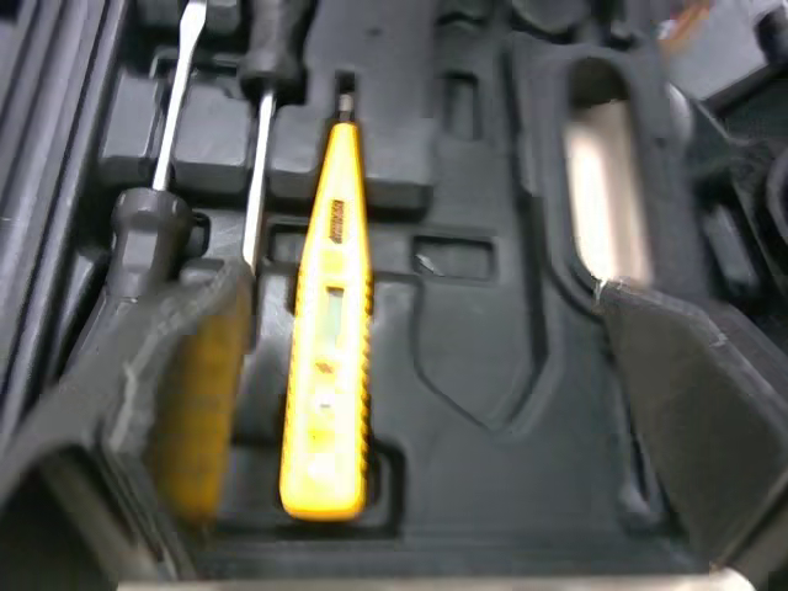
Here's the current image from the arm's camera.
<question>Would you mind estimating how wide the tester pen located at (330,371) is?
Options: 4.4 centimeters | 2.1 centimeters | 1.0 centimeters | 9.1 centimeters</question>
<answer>2.1 centimeters</answer>
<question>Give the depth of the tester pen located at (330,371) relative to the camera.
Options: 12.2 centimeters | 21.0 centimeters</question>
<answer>12.2 centimeters</answer>
